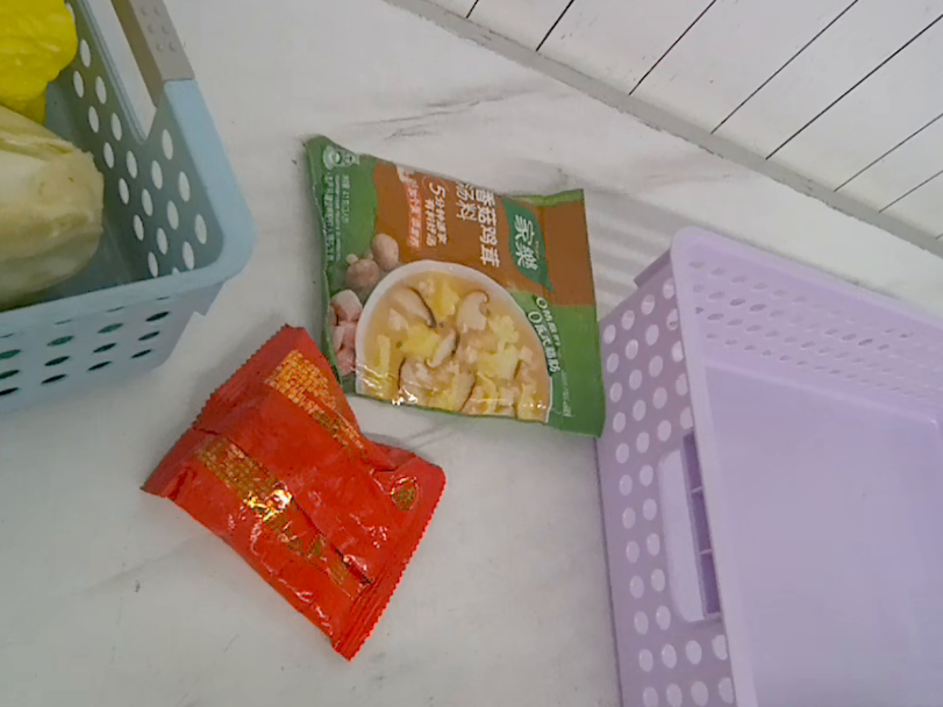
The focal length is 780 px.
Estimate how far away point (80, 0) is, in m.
0.271
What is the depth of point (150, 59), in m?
0.246
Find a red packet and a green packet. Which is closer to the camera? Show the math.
Red packet: pixel (321, 500), depth ≈ 29.5 cm
Green packet: pixel (461, 287), depth ≈ 36.8 cm
Compare the depths: 29.5 < 36.8
Closer to the camera: red packet
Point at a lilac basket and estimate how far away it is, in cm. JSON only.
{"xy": [879, 631], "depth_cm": 45.7}
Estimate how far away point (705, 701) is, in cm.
29.9
